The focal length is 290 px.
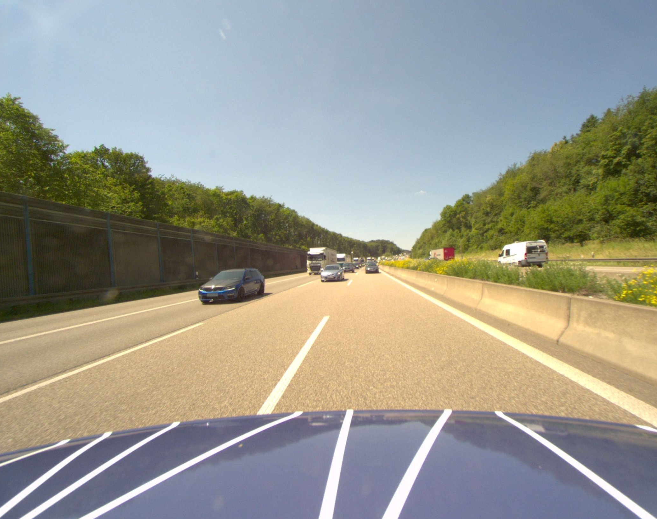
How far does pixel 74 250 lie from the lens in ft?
51.1

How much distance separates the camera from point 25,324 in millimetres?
10806

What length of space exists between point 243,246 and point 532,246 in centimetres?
3024

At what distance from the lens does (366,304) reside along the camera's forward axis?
1116 cm

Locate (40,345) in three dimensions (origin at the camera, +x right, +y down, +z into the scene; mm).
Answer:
(-6798, 2061, 7457)

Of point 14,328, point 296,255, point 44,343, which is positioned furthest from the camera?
point 296,255

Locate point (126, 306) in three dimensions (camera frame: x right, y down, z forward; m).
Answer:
(-9.38, 2.25, 14.41)

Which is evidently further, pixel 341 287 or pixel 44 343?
pixel 341 287

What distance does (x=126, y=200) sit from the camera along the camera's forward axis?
48824mm

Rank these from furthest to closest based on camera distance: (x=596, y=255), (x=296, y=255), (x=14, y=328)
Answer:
(x=296, y=255), (x=596, y=255), (x=14, y=328)

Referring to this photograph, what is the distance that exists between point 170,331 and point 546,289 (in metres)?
9.52

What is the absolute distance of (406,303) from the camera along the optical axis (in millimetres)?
10878

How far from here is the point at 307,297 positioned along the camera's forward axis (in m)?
14.6

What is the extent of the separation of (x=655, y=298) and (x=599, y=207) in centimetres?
4348

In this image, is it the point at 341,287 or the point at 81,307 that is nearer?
the point at 81,307

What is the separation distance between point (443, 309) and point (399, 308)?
1485 mm

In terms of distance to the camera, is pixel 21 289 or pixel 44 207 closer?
pixel 21 289

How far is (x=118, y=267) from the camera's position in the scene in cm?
1801

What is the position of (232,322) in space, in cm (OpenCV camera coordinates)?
(-284, 191, 900)

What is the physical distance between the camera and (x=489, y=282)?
9544mm

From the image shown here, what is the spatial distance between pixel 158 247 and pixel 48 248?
706 centimetres

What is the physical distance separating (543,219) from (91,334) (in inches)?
2158

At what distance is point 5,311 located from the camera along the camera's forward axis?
12502 millimetres
